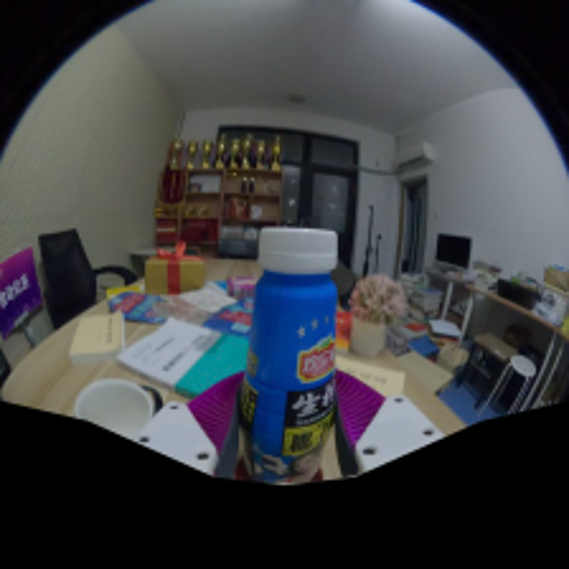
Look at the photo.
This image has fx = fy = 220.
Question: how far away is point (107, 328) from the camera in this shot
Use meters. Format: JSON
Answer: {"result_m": 0.361}

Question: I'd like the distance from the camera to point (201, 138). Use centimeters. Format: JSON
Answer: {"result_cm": 278.3}

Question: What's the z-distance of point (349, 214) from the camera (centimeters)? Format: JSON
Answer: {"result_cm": 347.0}

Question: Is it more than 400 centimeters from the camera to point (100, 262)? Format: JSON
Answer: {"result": false}

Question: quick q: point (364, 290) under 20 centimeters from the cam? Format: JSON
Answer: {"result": false}

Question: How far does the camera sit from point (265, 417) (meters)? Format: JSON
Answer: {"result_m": 0.095}

